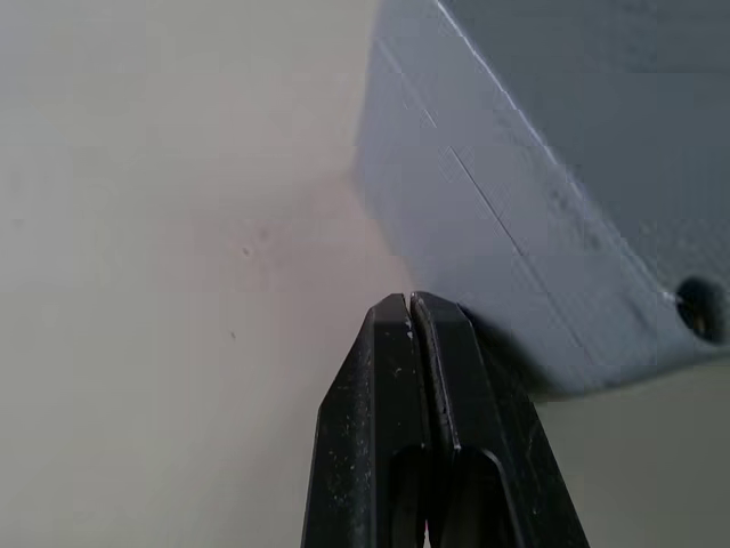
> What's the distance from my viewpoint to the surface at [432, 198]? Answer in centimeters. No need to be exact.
8 centimeters.
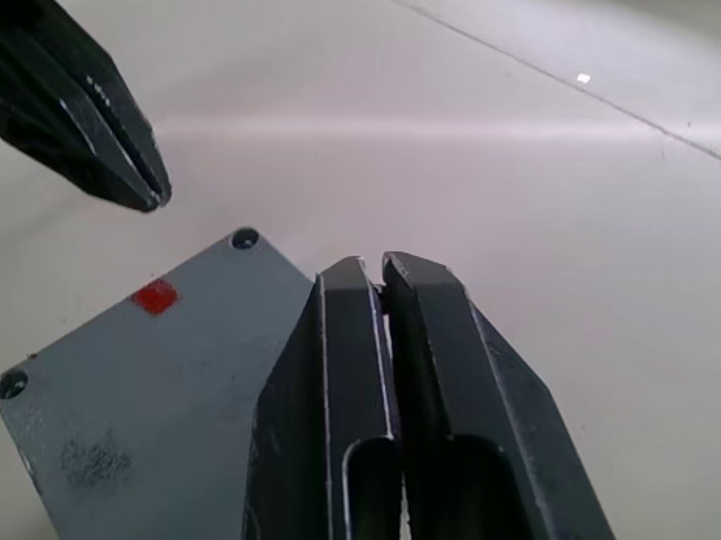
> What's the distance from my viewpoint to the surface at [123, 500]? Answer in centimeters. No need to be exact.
11 centimeters.
